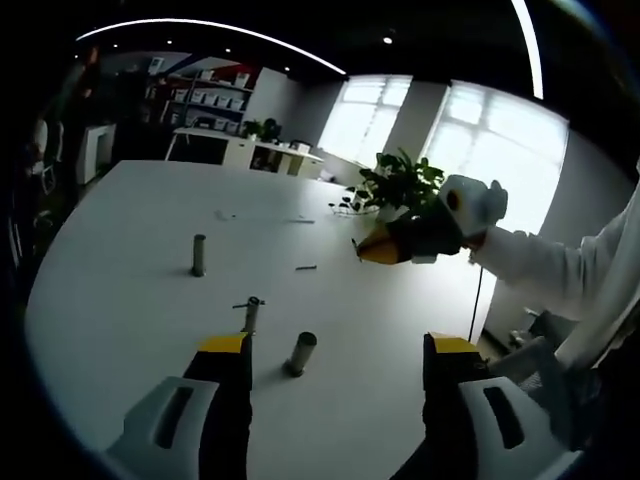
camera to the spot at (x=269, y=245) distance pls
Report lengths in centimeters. 44.7 cm from the camera.
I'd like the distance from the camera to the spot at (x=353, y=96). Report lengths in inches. The spot at (x=353, y=96) sits about 137.1 in away.
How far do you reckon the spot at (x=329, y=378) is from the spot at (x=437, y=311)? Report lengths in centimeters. I'd say 34.4 cm.
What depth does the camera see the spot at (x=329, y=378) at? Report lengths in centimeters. The spot at (x=329, y=378) sits about 22.4 cm away.
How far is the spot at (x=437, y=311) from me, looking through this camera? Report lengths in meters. The depth is 0.452 m.
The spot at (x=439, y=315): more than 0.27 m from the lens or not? yes
